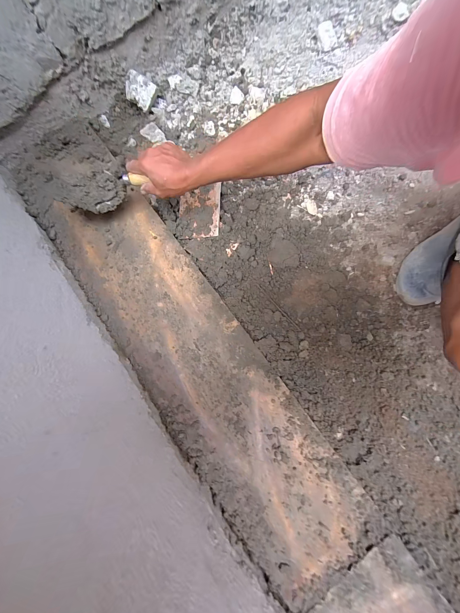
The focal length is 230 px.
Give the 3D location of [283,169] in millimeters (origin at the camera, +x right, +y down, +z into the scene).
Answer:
(90, -229, 377)

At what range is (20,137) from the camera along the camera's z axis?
63.3 cm

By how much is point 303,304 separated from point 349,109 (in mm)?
376

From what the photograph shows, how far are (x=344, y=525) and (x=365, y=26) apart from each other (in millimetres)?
1285

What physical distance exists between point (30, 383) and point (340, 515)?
0.59 metres

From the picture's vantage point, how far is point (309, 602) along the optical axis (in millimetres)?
421

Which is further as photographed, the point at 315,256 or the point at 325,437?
the point at 315,256

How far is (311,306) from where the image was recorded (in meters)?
0.55

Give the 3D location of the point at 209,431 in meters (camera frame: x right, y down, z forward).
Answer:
(-0.043, 0.265, 0.478)

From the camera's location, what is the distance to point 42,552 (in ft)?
0.60

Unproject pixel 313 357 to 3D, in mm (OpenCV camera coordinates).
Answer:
(195, 119, 523)

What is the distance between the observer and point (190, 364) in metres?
0.51

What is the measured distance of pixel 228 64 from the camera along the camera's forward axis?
0.70 m

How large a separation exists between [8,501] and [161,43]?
106.1cm

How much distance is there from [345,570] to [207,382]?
43.7 centimetres

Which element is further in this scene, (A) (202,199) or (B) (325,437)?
(A) (202,199)

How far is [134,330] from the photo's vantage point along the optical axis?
1.728ft

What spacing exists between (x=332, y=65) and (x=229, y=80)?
30.1cm

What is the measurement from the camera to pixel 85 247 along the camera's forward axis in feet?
1.90

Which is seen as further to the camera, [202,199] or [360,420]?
[202,199]

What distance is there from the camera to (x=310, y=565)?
0.43m
